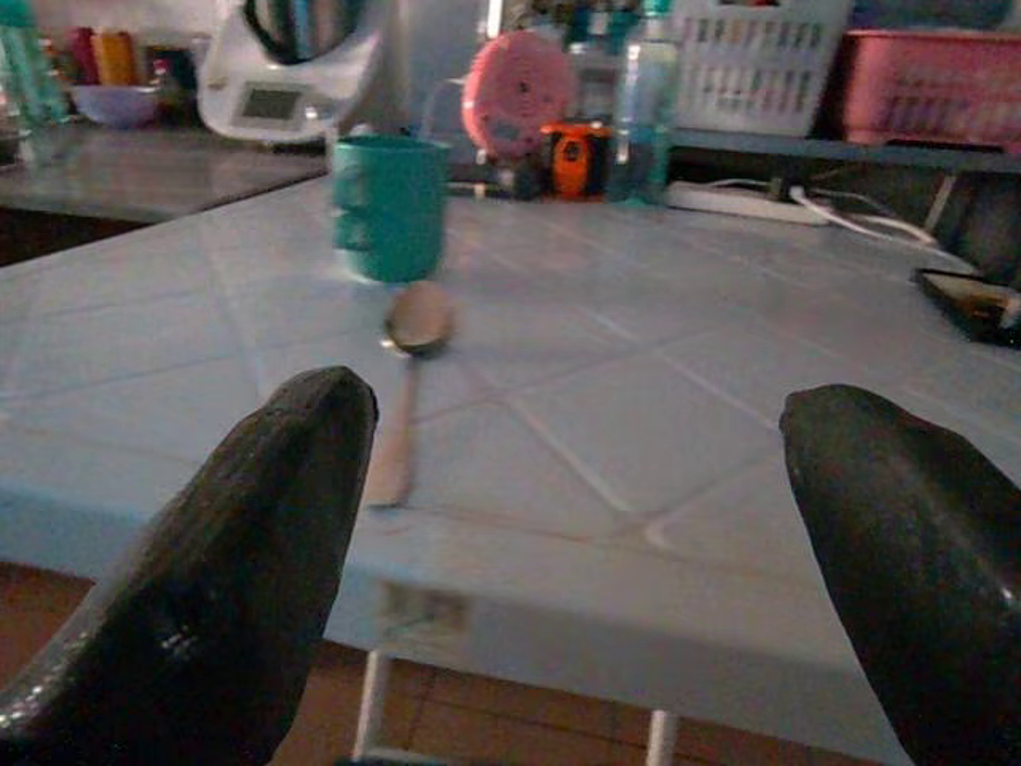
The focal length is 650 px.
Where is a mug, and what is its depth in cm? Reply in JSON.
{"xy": [406, 243], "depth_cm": 43.7}
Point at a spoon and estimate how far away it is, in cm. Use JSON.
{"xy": [420, 319], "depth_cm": 36.4}
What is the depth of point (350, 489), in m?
0.091
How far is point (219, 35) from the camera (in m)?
1.045
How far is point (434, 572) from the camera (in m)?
0.205
